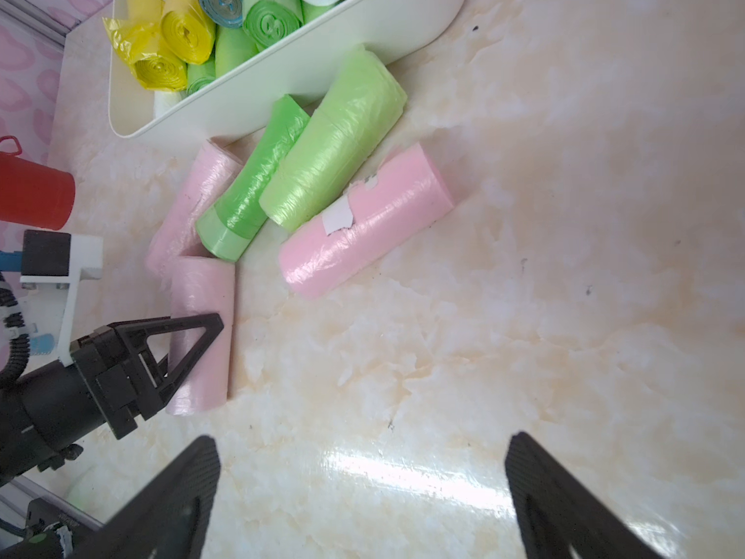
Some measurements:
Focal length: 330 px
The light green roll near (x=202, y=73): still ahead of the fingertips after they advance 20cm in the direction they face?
yes
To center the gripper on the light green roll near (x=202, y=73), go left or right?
I'm going with left.
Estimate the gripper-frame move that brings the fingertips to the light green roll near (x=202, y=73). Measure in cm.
Measured from the fingertips in the end effector's frame, the light green roll near (x=202, y=73) lies 15.7cm to the left, 10.2cm up and 31.2cm forward.
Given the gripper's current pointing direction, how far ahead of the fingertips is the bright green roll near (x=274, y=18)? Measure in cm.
23.9cm along the approach axis.
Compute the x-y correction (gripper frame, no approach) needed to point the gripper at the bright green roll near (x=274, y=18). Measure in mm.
The in-plane displacement from the gripper axis to the bright green roll near (x=274, y=18) amounts to 65mm to the left and 134mm up.
